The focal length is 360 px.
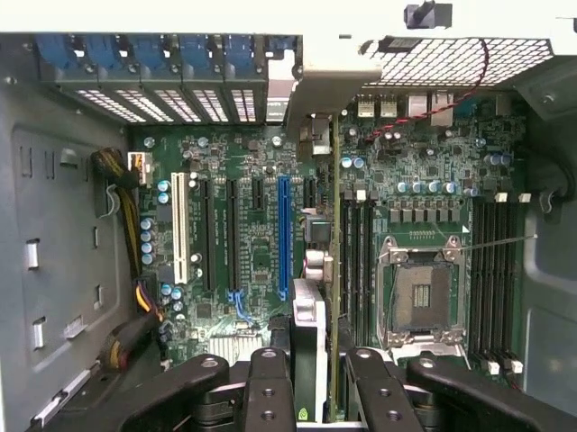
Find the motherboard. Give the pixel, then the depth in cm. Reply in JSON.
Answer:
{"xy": [261, 244], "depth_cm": 28.9}

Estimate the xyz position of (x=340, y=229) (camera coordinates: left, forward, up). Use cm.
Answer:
(-4.3, 28.7, -0.8)

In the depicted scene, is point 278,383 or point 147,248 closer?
point 278,383

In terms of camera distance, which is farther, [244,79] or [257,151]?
[257,151]

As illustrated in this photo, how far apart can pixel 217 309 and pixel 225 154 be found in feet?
0.41

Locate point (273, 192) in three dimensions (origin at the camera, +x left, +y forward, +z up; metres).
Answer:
(0.011, 0.287, 0.023)

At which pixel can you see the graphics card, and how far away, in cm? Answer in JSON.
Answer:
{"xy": [308, 314], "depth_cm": 13.0}

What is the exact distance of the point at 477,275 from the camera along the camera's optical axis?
30.0 cm

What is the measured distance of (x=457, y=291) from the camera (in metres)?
0.30

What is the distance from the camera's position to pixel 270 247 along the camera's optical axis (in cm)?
29.0

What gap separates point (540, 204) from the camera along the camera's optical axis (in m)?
0.29

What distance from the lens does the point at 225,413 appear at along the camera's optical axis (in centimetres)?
9.5

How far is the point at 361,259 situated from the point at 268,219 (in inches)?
3.32

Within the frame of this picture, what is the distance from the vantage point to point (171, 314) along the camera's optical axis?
28.8 cm

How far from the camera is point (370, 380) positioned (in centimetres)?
9.1

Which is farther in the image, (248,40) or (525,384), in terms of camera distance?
(525,384)

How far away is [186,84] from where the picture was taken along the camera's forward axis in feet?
0.58

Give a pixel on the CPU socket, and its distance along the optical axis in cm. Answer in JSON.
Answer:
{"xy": [425, 296], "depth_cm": 30.0}

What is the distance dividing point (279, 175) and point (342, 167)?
52 mm

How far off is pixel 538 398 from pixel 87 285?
358mm
